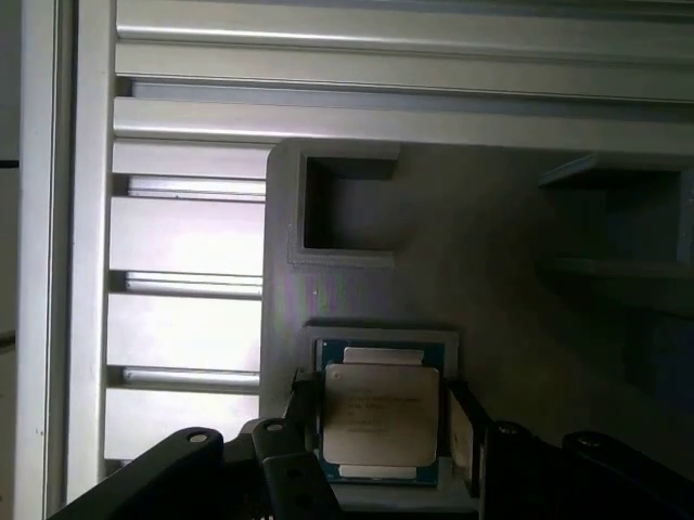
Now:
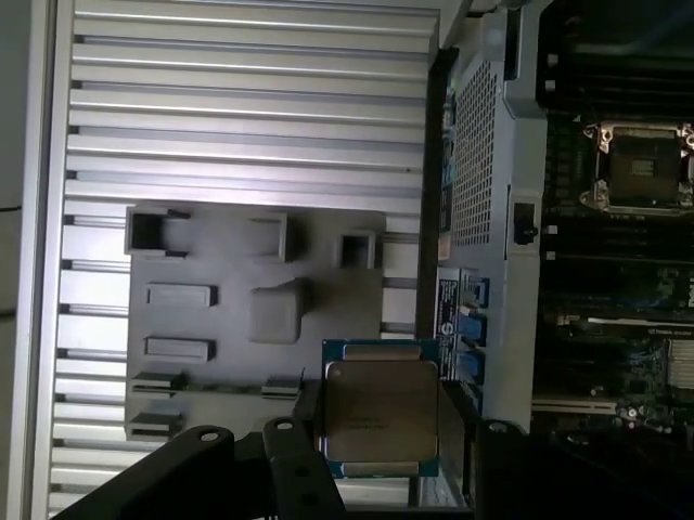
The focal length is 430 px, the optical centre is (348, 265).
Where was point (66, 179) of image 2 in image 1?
[115, 97]
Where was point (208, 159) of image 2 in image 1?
[427, 54]
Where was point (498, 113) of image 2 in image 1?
out of view
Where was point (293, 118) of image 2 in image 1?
out of view
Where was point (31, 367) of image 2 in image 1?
[46, 501]
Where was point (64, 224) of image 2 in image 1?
[111, 195]
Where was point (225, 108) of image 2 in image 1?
out of view
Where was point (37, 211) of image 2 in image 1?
[53, 168]
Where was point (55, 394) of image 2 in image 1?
out of view
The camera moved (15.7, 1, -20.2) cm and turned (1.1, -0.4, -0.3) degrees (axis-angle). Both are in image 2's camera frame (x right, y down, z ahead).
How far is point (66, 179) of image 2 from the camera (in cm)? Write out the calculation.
Match in image 1: (115, 97)
Lens distortion: small
With the camera's turn undone = (115, 97) rotated by (-1.1, 0.4, 0.3) degrees = (121, 106)
Parallax in y = 106 - 179 = -73 px
Pixels from centre = 106 - 265 = -159 px
Depth = (focal length * move down - pixels from centre * move ahead) / parallax = (430 * 1 - (-159) * (-20.2)) / (-73) = (430 - 3211.8) / (-73) = -2781.8 / (-73) = 38.1 cm
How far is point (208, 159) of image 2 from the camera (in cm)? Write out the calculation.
Match in image 1: (427, 54)
Lens distortion: small
With the camera's turn undone = (427, 54) rotated by (-1.1, 0.4, 0.3) degrees = (430, 64)
Parallax in x = 430 - 208 = 222 px
Pixels from centre = 430 - 348 = 82 px
Depth = (focal length * move right - pixels from centre * move ahead) / parallax = (430 * 15.7 - 82 * (-20.2)) / 222 = (6751 - (-1656.4)) / 222 = 8407.4 / 222 = 37.9 cm
